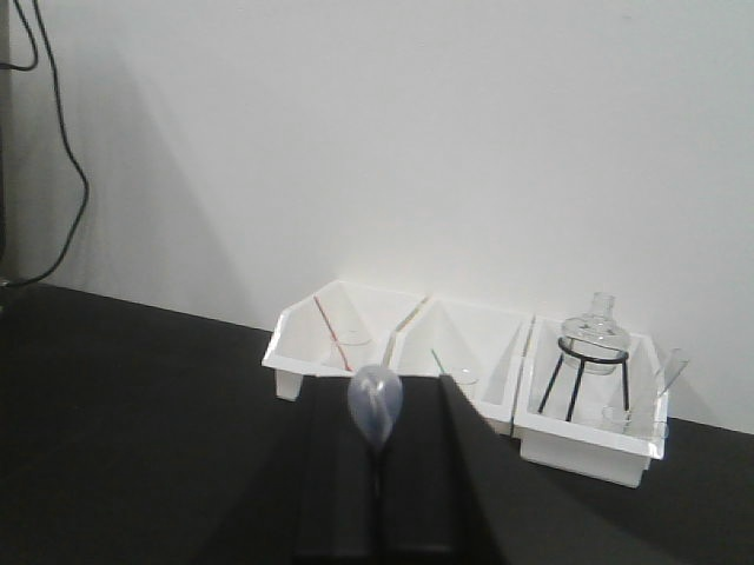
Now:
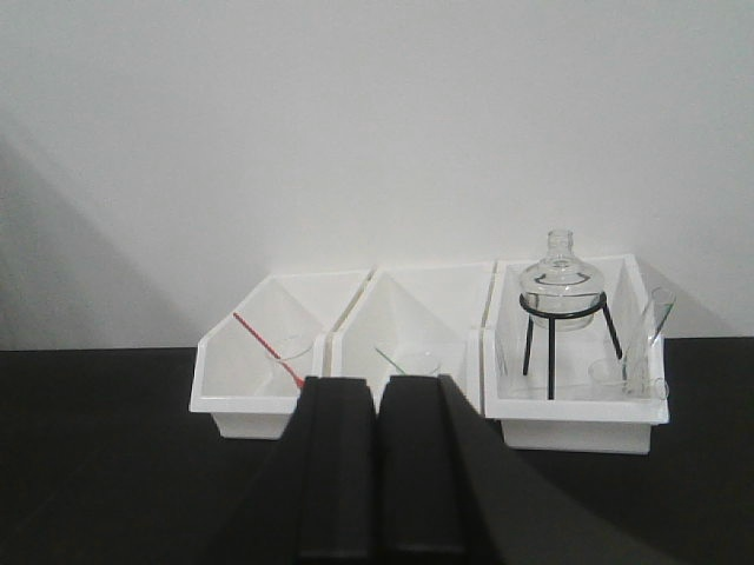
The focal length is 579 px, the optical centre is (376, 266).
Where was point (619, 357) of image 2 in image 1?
[626, 409]
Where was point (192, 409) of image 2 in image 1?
[264, 363]
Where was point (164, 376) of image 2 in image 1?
[222, 341]
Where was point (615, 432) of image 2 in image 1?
[615, 462]
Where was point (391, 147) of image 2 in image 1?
[473, 200]
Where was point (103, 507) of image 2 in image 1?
[175, 422]
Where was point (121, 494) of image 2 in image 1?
[191, 417]
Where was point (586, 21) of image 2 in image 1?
[654, 143]
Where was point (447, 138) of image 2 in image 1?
[521, 204]
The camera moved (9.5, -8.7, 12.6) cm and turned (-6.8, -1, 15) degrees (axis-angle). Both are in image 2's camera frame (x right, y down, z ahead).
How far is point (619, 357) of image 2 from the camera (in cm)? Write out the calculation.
In image 1: (626, 409)
Lens distortion: small
Corrected for the turn = (626, 409) rotated by (6.8, 1, -15) degrees = (654, 270)
Disparity in y = 270 - 357 = -87 px
Pixels from centre = 270 - 266 = 4 px
Depth = (focal length · move down - pixels from centre · move ahead) / disparity = (579 · (-8.7) - 4 · 12.6) / (-87) = (-5037.3 - 50.4) / (-87) = -5087.7 / (-87) = 58.5 cm
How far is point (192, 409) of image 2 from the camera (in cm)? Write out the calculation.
In image 1: (264, 363)
Lens distortion: small
Corrected for the turn = (264, 363) rotated by (6.8, 1, -15) degrees = (295, 318)
Disparity in x = 295 - 192 = 103 px
Pixels from centre = 295 - 376 = -81 px
Depth = (focal length · move right - pixels from centre · move ahead) / disparity = (579 · 9.5 - (-81) · 12.6) / 103 = (5500.5 - (-1020.6)) / 103 = 6521.1 / 103 = 63.3 cm
